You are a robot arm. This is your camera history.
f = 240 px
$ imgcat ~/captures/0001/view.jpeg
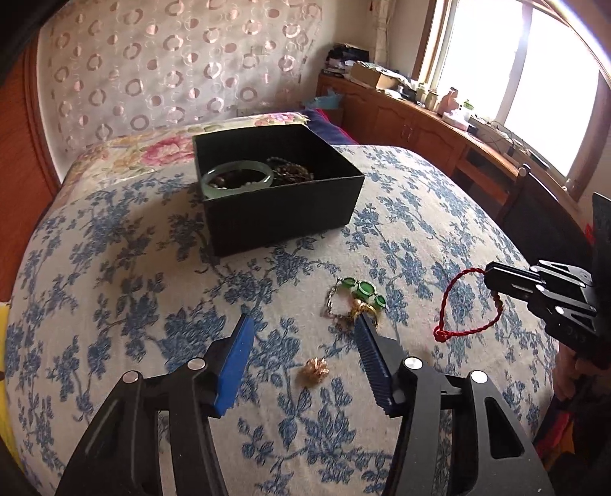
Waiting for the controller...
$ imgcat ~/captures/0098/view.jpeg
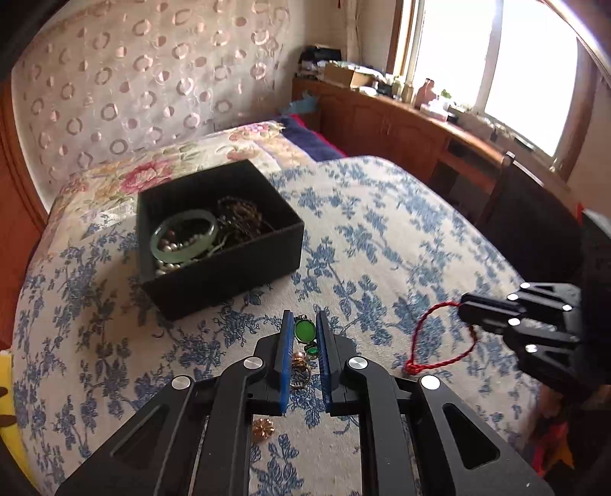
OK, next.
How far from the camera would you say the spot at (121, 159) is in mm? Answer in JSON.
{"result_mm": 1350}
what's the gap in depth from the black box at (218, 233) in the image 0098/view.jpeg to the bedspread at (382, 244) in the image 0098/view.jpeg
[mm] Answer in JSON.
{"result_mm": 38}
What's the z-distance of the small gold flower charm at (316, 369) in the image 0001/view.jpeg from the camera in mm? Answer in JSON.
{"result_mm": 131}
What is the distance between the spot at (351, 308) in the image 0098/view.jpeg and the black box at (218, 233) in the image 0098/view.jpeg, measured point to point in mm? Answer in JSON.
{"result_mm": 141}
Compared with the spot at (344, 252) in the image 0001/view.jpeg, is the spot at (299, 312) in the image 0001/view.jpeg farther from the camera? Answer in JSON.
{"result": false}
